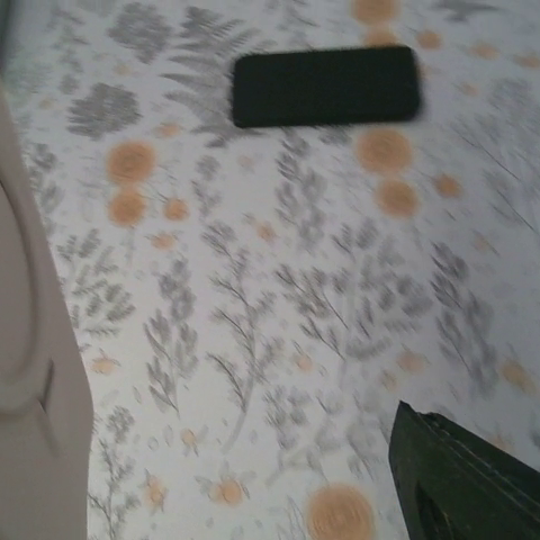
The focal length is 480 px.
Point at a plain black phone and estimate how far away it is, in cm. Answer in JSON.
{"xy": [335, 87], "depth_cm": 37.9}
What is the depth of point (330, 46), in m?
0.404
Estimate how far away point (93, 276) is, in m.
0.355
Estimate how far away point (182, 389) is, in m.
0.320
